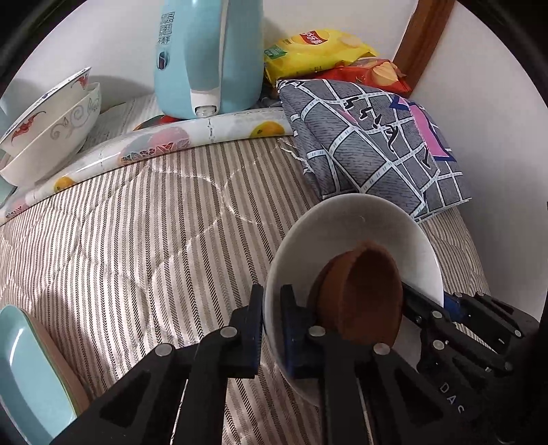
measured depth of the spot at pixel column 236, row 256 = 0.159 m.
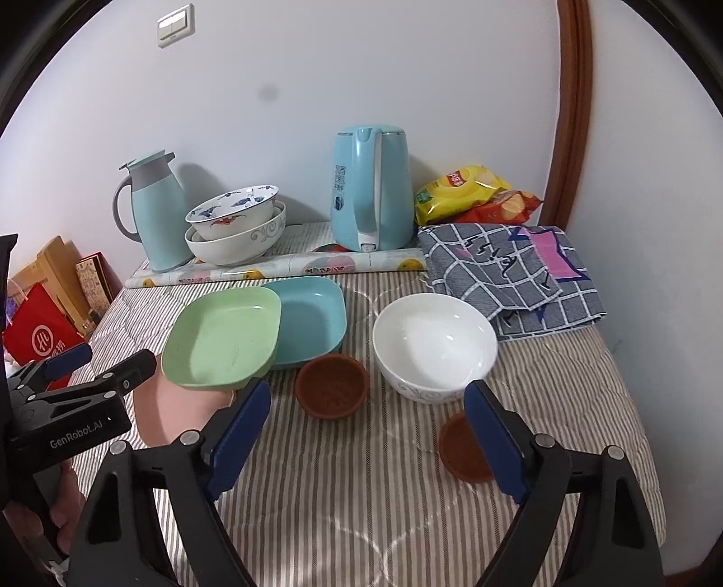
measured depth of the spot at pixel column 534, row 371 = 0.289 m.
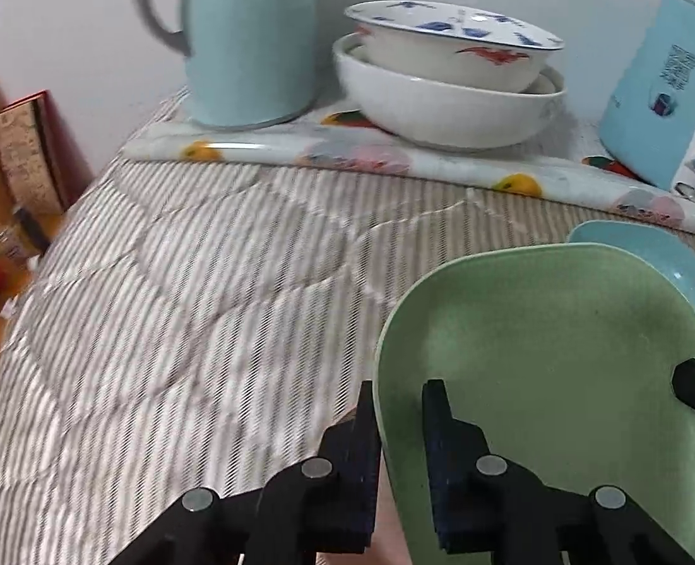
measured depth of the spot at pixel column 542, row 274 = 0.143 m.
